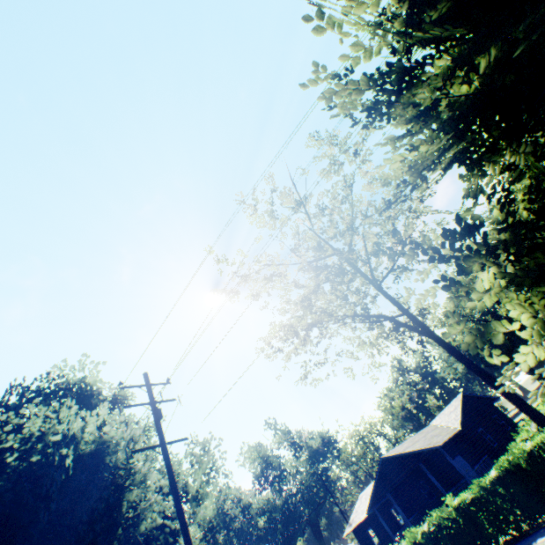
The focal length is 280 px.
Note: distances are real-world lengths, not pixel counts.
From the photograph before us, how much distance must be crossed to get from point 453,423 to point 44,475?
3184cm

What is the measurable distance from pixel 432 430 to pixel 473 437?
359cm

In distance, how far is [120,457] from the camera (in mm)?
17078

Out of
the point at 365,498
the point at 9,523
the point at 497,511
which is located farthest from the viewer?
the point at 365,498

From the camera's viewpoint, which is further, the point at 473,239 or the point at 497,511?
the point at 497,511

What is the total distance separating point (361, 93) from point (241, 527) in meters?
101

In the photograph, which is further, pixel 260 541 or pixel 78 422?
pixel 260 541

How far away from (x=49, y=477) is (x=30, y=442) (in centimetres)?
261

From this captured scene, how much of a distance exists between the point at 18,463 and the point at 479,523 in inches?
906

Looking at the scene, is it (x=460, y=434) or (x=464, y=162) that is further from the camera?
(x=460, y=434)

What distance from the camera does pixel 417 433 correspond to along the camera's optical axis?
2996cm

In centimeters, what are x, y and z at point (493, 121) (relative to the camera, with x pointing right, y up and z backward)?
(160, 109, -204)

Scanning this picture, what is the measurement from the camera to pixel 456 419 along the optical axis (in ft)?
87.9

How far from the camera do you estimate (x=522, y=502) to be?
12.5 m

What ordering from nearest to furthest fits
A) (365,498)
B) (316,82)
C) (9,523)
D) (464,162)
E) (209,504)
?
(464,162) < (316,82) < (9,523) < (365,498) < (209,504)

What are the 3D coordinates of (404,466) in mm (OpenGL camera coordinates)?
(11683, -17123, -24857)

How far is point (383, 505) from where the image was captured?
3122 cm

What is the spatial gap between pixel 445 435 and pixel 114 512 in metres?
25.9

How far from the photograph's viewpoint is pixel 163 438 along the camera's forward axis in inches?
388

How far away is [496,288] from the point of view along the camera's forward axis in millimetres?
1732

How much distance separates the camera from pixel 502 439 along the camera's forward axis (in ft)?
88.8

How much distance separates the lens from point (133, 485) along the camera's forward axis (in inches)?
707

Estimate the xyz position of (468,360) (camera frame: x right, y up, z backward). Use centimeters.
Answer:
(1192, -534, -1706)
